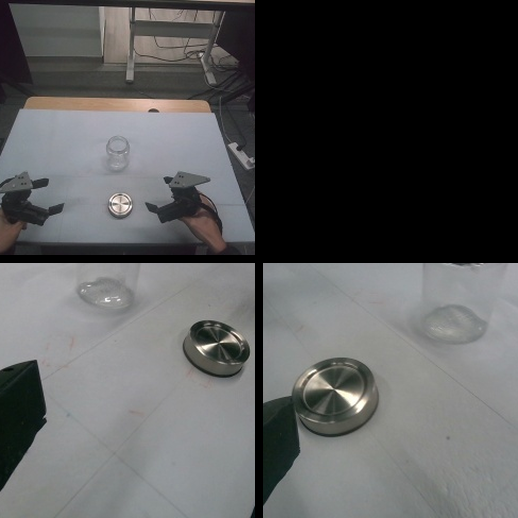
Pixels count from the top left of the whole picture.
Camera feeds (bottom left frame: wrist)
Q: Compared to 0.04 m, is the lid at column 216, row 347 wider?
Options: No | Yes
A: Yes
